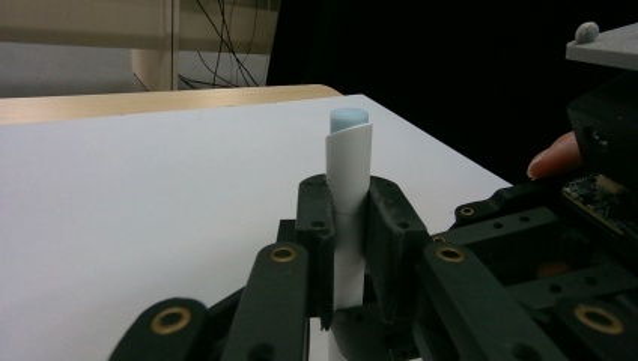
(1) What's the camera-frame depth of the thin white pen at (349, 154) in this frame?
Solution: 3.6 inches
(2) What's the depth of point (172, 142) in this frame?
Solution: 13.2 inches
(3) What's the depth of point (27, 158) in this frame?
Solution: 10.4 inches
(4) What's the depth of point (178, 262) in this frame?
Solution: 8.7 inches
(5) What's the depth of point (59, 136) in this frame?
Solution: 11.6 inches
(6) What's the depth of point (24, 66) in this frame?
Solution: 66.5 inches
